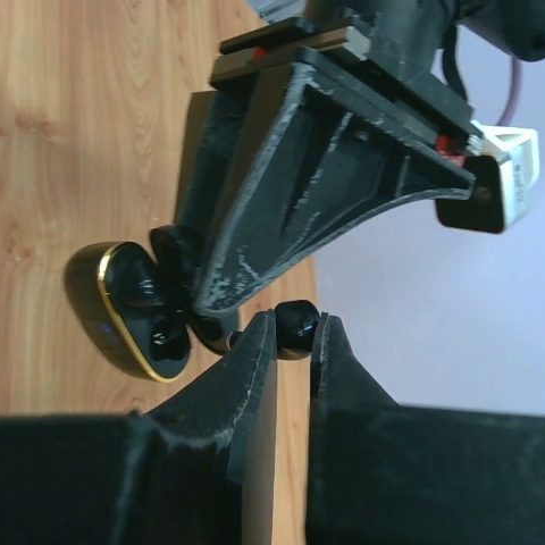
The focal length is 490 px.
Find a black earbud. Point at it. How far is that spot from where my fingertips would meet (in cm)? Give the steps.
Where the fingertips would meet: at (290, 329), depth: about 14.9 cm
Black earbud: at (295, 324), depth: about 13.5 cm
Ahead = object depth - fingertip depth = 13.5 - 14.9 = -1.4 cm
Right of the fingertips: about 0.2 cm
Down from the fingertips: about -0.3 cm
Straight-line distance = sqrt(ahead^2 + right^2 + down^2) = sqrt((-1.4)^2 + 0.2^2 + (-0.3)^2) = 1.4 cm
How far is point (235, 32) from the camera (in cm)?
61.9
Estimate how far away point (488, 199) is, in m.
0.231
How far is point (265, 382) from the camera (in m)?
0.094
